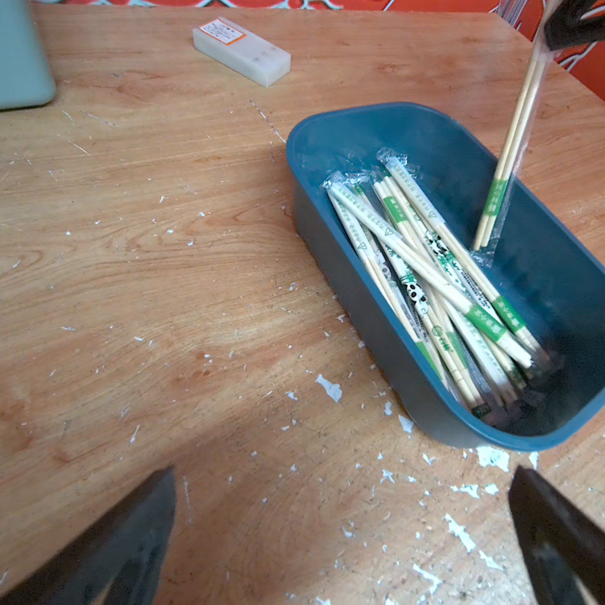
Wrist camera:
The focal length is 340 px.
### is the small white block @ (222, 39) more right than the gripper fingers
no

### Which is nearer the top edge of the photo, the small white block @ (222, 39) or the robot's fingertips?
The small white block @ (222, 39) is closer to the top edge than the robot's fingertips.

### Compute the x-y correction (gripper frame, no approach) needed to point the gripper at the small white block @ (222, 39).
You'd move 127 millimeters to the left and 153 millimeters up.

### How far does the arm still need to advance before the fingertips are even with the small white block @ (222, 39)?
Estimated 383 millimeters.

